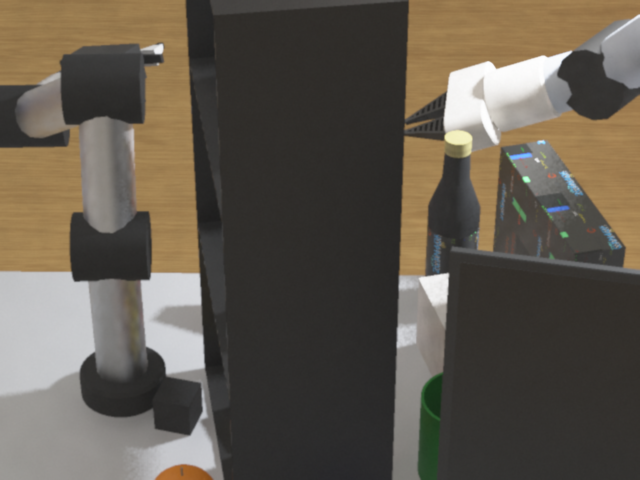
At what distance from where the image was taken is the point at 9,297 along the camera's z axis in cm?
195.7

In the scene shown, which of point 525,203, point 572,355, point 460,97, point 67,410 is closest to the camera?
point 572,355

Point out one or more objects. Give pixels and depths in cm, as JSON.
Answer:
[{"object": "bottle", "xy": [452, 207], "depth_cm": 184.0}]

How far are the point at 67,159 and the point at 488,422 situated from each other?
2.535 meters

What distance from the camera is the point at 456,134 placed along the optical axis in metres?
1.821

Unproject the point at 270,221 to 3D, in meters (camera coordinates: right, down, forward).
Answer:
(-0.042, -0.016, 1.382)

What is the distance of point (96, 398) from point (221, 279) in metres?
0.230

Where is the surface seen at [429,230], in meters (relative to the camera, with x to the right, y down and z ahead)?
(0.126, -0.011, 1.874)

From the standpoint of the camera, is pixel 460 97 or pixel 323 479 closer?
pixel 323 479

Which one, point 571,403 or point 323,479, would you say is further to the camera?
point 323,479

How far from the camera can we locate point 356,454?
5.087 feet

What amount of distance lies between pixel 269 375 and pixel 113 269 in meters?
0.273

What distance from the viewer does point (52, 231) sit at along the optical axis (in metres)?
3.540

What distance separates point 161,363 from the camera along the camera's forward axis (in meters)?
1.800

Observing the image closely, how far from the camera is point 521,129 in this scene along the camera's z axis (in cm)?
389.1

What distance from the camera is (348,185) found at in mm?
1374

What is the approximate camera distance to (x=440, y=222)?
72.88 inches

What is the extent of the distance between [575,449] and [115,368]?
58.4 centimetres
